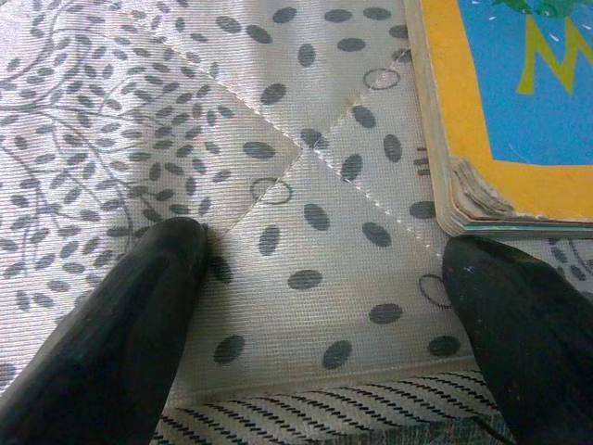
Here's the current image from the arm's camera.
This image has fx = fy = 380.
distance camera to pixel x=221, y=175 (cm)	10.9
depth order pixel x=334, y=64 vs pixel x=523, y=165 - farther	pixel x=334, y=64
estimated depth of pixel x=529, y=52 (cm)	11.6
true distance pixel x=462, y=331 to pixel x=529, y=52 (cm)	8.7
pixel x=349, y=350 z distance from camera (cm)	9.0
